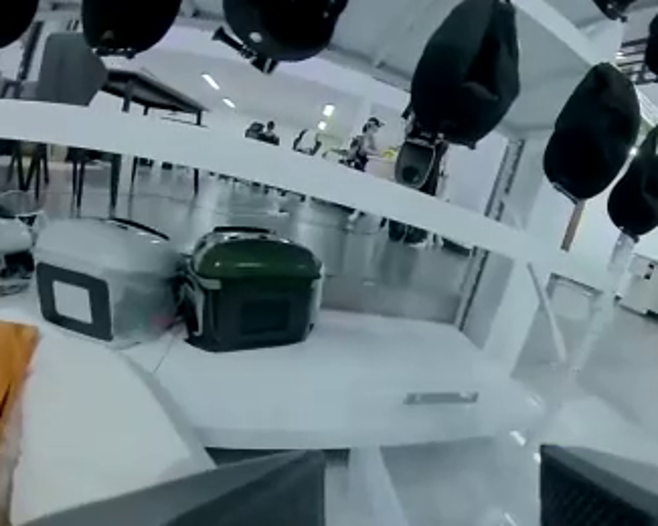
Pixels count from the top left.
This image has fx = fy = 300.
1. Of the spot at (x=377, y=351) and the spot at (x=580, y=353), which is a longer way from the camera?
The spot at (x=377, y=351) is the farther one.
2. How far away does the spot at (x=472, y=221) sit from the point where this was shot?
Approximately 45.0 centimeters.
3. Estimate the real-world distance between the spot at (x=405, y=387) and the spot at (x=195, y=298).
That's roughly 52.6 centimeters.
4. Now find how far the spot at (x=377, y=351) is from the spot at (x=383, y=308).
That's roughly 31.6 centimeters.
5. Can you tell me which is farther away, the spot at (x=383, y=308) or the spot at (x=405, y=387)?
It's the spot at (x=383, y=308).
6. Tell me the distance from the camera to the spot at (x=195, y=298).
70.6 centimeters, roughly.
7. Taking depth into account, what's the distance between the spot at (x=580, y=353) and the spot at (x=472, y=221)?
Somewhere around 49.5 centimeters.
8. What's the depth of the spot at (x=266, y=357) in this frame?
Approximately 73.0 centimeters.
